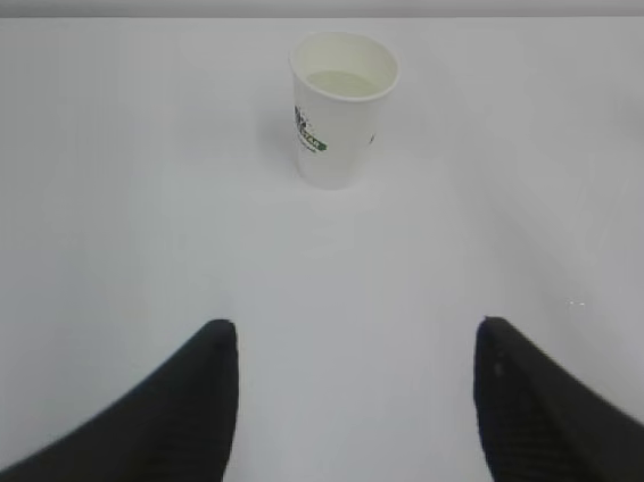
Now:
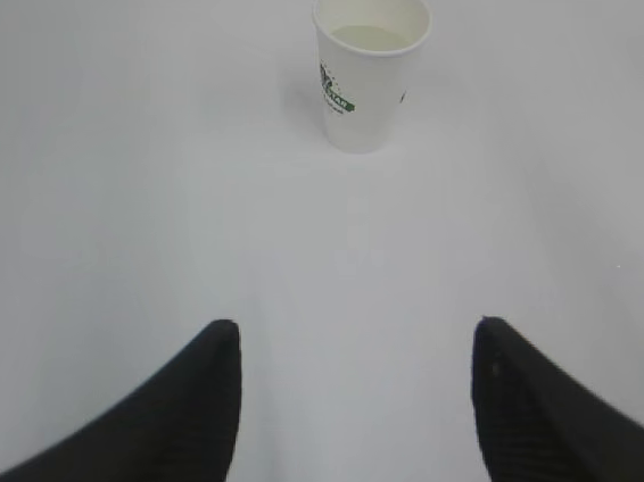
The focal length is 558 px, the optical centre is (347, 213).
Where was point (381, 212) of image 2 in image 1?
[350, 246]
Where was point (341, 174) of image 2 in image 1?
[313, 210]
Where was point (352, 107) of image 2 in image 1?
[324, 147]
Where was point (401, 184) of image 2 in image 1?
[369, 221]
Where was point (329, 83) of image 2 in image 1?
[303, 124]
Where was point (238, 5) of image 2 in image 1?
[218, 46]
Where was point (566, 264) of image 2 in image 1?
[522, 299]
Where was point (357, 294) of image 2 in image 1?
[325, 326]
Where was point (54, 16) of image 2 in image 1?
[36, 50]
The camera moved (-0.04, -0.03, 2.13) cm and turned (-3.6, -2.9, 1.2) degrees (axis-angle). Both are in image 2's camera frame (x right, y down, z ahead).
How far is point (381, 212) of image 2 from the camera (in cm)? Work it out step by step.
Match in image 1: (350, 246)
Lens distortion: small
Corrected for the turn = (350, 246) rotated by (3.6, 2.9, -1.2) degrees = (379, 211)
Parallax in x = 379 - 381 = -2 px, too small to triangulate
Depth ~ 44.2 cm
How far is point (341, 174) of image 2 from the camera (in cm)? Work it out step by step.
Match in image 1: (313, 210)
Lens distortion: small
Corrected for the turn = (313, 210) rotated by (3.6, 2.9, -1.2) degrees = (341, 175)
Parallax in y = 175 - 174 = 1 px, too small to triangulate
Depth ~ 46.3 cm
